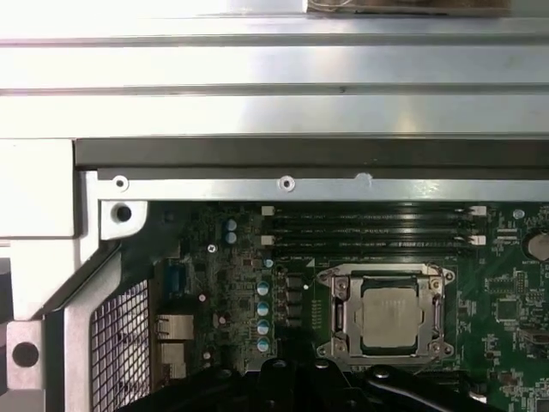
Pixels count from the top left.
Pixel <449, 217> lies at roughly 253mm from the camera.
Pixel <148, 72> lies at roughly 279mm from the camera.
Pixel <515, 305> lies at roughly 257mm from the camera.
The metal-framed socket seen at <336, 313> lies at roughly 254mm from the camera.
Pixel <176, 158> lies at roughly 102mm from the camera.
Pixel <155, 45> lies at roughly 277mm from the camera.
